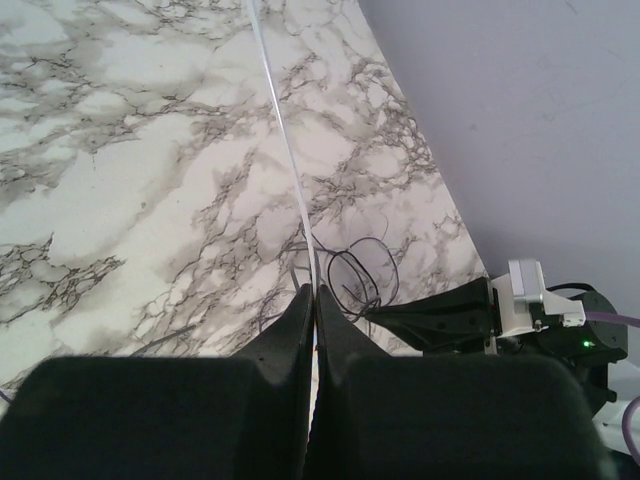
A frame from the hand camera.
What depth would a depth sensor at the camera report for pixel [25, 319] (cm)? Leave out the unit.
28.8
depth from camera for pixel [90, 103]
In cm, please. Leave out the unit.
35.2
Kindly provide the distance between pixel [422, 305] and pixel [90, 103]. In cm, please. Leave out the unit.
37.8
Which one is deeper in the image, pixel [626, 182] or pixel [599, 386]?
pixel [626, 182]
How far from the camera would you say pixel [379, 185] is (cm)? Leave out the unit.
59.9
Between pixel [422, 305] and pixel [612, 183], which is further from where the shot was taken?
pixel [612, 183]
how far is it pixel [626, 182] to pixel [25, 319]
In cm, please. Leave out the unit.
80.7
